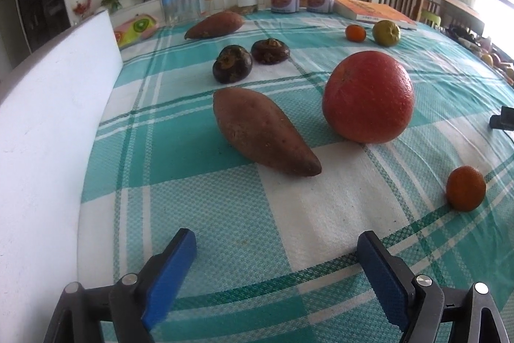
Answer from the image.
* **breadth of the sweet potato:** 35 millimeters.
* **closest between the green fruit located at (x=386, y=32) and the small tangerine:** The small tangerine.
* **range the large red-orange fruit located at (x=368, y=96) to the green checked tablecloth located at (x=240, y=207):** 100 millimeters.
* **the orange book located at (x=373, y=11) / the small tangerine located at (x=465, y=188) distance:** 501 millimeters.
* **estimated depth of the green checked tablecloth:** 129 millimeters.
